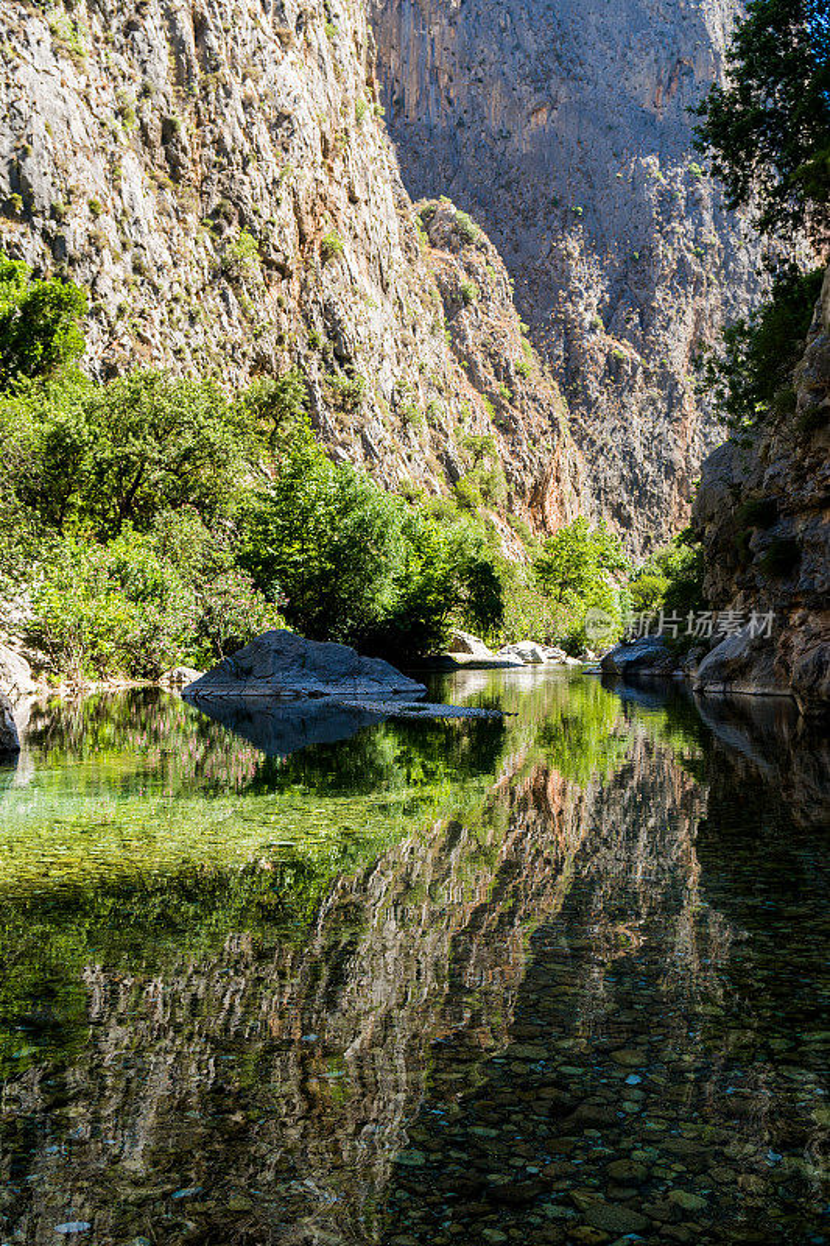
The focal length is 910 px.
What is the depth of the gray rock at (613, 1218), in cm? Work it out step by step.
Edges: (585, 1211), (647, 1227)
Physical size ~ 19.1 cm
Apparent size = sqrt((647 - 585)**2 + (1227 - 1211)**2) = 64 px
Distance from the camera = focal length * physical size / apparent size = 910 * 19.1 / 64 = 271.6 cm
